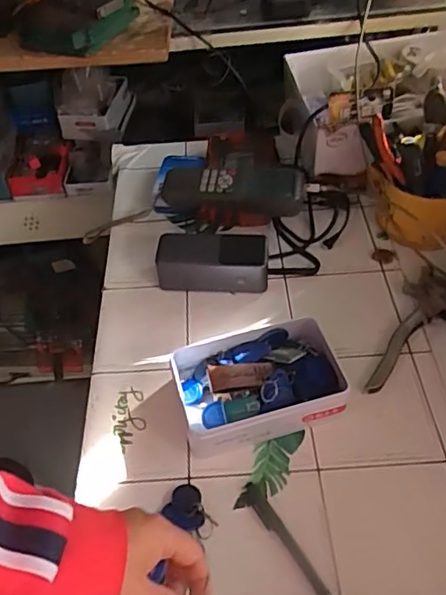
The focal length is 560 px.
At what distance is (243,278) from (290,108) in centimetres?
31.2

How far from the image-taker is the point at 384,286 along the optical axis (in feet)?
2.121

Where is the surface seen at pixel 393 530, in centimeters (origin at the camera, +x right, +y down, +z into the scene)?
(14.4, 19.6, 48.9)

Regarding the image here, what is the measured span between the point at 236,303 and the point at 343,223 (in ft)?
0.610

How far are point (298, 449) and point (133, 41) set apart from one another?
561 mm

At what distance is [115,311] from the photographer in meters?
0.658

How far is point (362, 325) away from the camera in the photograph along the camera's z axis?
614mm

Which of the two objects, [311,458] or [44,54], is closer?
[311,458]

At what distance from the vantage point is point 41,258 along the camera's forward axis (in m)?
1.384

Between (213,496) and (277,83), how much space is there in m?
0.898

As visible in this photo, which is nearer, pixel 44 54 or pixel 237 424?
pixel 237 424

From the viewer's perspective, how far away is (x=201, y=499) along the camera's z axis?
0.503 m

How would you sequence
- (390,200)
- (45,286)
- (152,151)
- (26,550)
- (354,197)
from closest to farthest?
(26,550) → (390,200) → (354,197) → (152,151) → (45,286)

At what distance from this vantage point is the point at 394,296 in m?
0.633

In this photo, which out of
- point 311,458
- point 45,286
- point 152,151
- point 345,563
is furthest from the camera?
point 45,286

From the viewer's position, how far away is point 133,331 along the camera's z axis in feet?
2.095

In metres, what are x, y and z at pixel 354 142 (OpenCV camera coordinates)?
(0.165, -0.196, 0.698)

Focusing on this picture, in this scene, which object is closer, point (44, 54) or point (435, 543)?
point (435, 543)

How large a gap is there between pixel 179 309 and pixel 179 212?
0.500 feet

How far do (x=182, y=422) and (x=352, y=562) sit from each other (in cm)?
19.3

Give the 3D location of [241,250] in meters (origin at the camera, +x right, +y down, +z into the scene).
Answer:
(0.021, -0.055, 0.646)

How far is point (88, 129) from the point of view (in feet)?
3.350

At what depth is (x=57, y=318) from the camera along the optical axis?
1.424 meters
